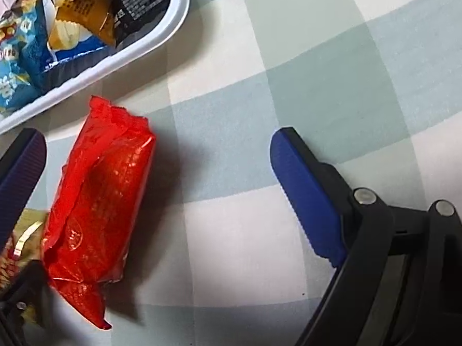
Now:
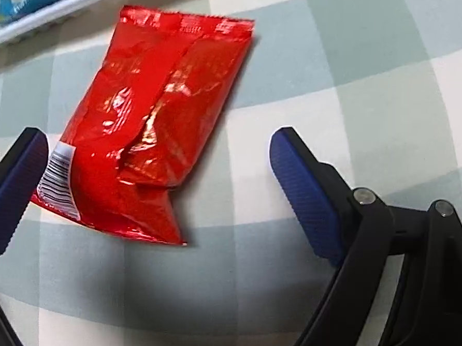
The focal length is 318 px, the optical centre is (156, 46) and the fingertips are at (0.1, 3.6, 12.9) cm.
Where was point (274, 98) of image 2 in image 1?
[229, 192]
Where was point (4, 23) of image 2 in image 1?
[3, 114]
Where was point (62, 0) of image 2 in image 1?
[40, 98]
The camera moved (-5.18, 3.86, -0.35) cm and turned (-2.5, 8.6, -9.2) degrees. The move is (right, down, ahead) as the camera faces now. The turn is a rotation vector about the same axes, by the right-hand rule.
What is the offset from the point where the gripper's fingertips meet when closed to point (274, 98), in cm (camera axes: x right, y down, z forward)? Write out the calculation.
Match in image 1: (229, 192)
Lens distortion: large, but it has little effect on this depth
With the camera's turn undone = (229, 192) rotated by (2.5, -8.6, 9.2) degrees = (157, 179)
Shift in x = 157 - 274 = -117 px
Pixels from centre = 157 - 156 = 1 px
Depth = (focal length · move right - pixels from centre · move ahead) / shift = (318 · (-5.18) - 1 · (-0.35)) / (-117) = (-1647.24 - (-0.35)) / (-117) = -1646.89 / (-117) = 14.1 cm
Right of the camera ≈ 5.5 cm
Down from the camera ≈ 2.5 cm
From the fingertips = (right, down, depth) - fingertips = (5.5, 2.5, 14.1) - (0.1, 3.6, 12.9) = (5.4, -1.1, 1.2) cm
Between the fingers? no
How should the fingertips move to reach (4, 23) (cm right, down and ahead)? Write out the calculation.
Match in image 1: (3, 114)
Lens distortion: too large to triangulate
Estimated depth ≈ 21.4 cm
Right of the camera ≈ -11.1 cm
Down from the camera ≈ -1.7 cm
From the fingertips = (right, down, depth) - fingertips = (-11.1, -1.7, 21.4) - (0.1, 3.6, 12.9) = (-11.2, -5.3, 8.5) cm
Between the fingers? no
